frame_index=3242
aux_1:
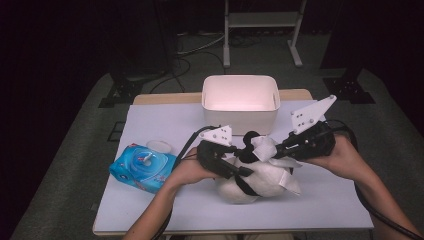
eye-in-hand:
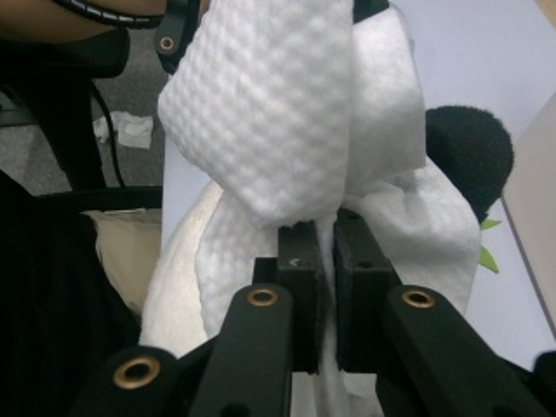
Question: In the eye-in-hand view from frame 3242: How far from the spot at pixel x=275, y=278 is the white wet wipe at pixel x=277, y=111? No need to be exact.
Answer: 4 cm

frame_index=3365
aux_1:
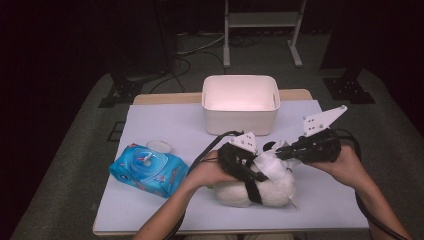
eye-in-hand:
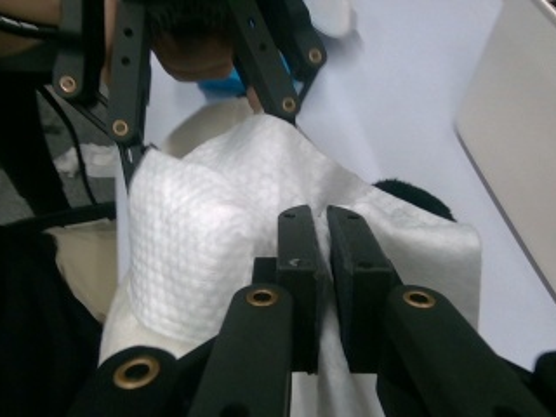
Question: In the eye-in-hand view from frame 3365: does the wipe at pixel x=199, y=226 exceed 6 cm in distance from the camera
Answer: Yes

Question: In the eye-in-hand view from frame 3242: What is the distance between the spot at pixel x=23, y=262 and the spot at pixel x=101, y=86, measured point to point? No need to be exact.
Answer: 118 cm

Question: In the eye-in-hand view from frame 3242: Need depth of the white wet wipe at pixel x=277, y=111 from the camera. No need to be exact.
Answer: 8 cm

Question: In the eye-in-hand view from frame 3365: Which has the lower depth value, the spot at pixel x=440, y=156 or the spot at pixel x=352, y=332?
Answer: The spot at pixel x=352, y=332

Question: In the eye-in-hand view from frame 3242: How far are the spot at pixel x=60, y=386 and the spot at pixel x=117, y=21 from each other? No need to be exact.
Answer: 33 cm

